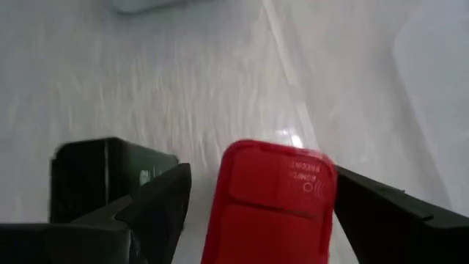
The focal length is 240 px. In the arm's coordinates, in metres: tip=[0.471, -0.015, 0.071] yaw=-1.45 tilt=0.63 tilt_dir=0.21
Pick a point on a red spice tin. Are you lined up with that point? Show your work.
Red spice tin: pixel (271, 198)
Going straight down, the gripper lands at: (260, 173)
Gap right in the picture ≈ 0.004 m
Gap up in the picture ≈ -0.011 m
Picture right, in the arm's axes = (cos(yaw), sin(yaw)) = (cos(-1.45), sin(-1.45)) = (0.121, -0.993)
Picture up, in the arm's axes = (-sin(yaw), cos(yaw)) = (0.993, 0.121)
Move = gap right × picture right + gap up × picture up = 0.004 × (0.121, -0.993) + (-0.011) × (0.993, 0.121) = (-0.010, -0.005) m
Goal = tip + move = (0.471, -0.015) + (-0.010, -0.005) = (0.461, -0.020) m
Distance to move = √((-0.010)² + (-0.005)²) = 0.011 m
Lined up (within 0.02 m)? 0.011 < 0.02, so yes
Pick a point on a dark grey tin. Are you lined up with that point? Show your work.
Dark grey tin: pixel (102, 176)
Going straight down, the gripper lands at: (260, 173)
Gap right in the picture ≈ -0.065 m
Gap up in the picture ≈ -0.002 m
Picture right, in the arm's axes = (cos(yaw), sin(yaw)) = (cos(-1.45), sin(-1.45)) = (0.121, -0.993)
Picture up, in the arm's axes = (-sin(yaw), cos(yaw)) = (0.993, 0.121)
Move = gap right × picture right + gap up × picture up = -0.065 × (0.121, -0.993) + (-0.002) × (0.993, 0.121) = (-0.010, 0.064) m
Goal = tip + move = (0.471, -0.015) + (-0.010, 0.064) = (0.461, 0.049) m
Distance to move = √((-0.010)² + 0.064²) = 0.065 m
Lined up (within 0.02 m)? 0.065 ≥ 0.02, so no
